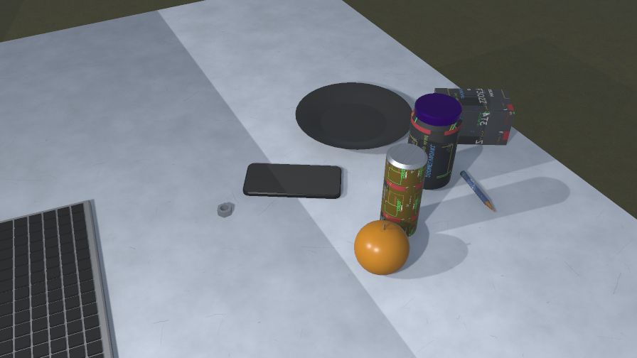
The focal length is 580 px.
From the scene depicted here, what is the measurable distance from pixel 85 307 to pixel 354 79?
65.9 centimetres

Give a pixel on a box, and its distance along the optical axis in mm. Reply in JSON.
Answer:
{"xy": [483, 115], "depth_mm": 934}

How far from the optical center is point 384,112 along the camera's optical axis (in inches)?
40.80

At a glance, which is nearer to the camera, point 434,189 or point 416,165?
point 416,165

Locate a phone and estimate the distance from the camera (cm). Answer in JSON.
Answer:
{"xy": [293, 180], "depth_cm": 89.0}

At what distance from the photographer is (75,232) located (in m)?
0.794

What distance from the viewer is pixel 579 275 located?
761 millimetres

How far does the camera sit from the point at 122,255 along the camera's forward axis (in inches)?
30.91

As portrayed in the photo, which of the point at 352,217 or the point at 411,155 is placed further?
the point at 352,217

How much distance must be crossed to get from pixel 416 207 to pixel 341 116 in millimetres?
310

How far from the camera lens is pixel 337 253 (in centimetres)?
78.8

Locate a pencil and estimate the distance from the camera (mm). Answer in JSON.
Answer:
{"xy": [476, 190], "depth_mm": 875}

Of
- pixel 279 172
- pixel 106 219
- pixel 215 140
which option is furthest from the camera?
pixel 215 140

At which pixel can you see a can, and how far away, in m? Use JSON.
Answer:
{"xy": [403, 185], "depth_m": 0.740}

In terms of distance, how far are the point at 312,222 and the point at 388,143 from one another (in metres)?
0.204

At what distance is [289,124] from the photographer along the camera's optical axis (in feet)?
3.336

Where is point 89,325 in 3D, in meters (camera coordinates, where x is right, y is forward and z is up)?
(-0.269, 0.679, -0.173)

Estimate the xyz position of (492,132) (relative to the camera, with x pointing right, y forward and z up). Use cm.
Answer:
(28.8, 95.6, 7.7)

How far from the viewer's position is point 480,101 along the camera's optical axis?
95.1 cm

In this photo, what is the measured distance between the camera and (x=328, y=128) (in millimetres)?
1001

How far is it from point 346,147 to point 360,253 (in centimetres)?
25.0
